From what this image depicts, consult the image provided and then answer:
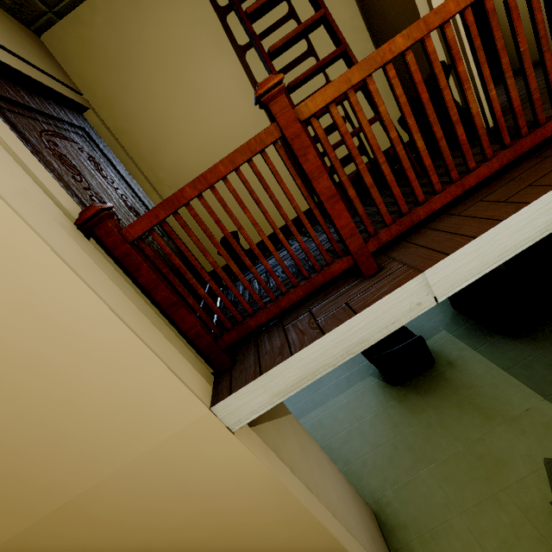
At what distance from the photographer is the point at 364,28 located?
8.99 feet

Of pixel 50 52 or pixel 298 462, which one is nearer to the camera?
pixel 298 462

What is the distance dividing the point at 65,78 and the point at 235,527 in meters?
3.68

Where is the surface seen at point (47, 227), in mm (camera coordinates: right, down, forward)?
(-928, -198, 1123)

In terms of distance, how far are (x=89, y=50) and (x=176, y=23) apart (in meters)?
0.83

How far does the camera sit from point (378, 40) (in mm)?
2701

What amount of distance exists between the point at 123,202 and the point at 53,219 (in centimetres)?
121

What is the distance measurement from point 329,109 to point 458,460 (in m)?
3.91

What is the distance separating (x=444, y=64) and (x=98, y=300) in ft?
10.00

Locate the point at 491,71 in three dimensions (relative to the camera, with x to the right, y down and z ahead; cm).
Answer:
(295, -281, 379)

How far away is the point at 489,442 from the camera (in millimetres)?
3145

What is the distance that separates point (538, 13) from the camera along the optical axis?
1290 millimetres

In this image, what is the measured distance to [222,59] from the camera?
2670mm

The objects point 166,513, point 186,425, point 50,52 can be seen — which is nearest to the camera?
point 186,425

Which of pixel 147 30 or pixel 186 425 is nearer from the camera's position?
pixel 186 425

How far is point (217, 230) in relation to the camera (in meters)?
3.14

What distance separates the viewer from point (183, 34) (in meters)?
2.58

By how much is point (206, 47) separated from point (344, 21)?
53.9 inches

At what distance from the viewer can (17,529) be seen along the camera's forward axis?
1451 millimetres

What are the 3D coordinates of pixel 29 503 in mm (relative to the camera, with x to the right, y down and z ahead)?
(-1259, 1162, 1411)

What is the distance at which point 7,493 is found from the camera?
138 centimetres

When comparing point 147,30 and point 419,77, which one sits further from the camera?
point 147,30

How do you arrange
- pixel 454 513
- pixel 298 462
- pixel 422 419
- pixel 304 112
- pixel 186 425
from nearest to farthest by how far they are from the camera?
pixel 304 112
pixel 186 425
pixel 298 462
pixel 454 513
pixel 422 419
